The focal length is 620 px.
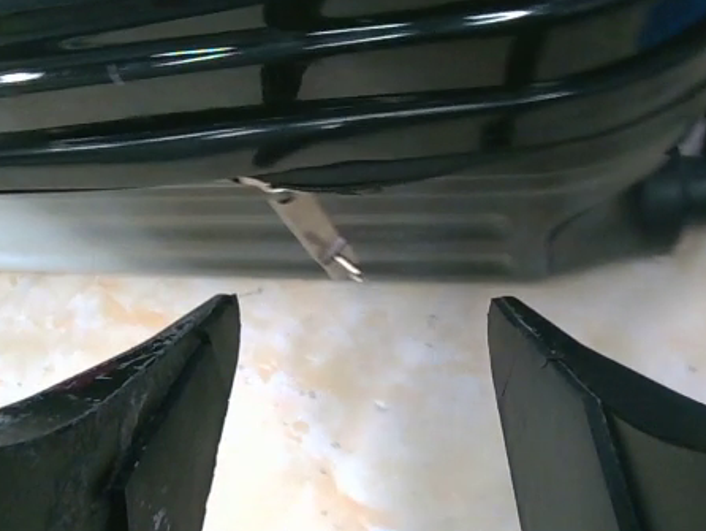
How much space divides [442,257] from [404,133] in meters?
0.094

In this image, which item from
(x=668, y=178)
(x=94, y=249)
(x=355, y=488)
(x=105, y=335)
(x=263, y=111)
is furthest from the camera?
(x=105, y=335)

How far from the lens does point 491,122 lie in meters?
0.121

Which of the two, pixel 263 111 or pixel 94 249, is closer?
pixel 263 111

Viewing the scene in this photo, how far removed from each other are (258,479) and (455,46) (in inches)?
7.22

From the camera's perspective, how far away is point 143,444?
9.3 cm

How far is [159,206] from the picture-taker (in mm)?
200

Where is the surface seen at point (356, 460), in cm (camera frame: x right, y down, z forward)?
(0.2, 7.1, 23.0)

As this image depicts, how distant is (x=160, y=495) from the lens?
10.1 centimetres

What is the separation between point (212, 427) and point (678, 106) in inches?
4.69

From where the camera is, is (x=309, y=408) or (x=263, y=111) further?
(x=309, y=408)

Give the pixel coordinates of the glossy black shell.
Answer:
(347, 35)

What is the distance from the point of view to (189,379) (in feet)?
0.377

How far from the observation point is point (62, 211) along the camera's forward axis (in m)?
0.210

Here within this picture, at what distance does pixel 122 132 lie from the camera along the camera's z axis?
14.2 cm

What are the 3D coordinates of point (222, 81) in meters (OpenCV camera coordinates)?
(-0.026, -0.036, 0.122)

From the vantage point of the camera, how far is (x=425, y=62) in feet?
0.366
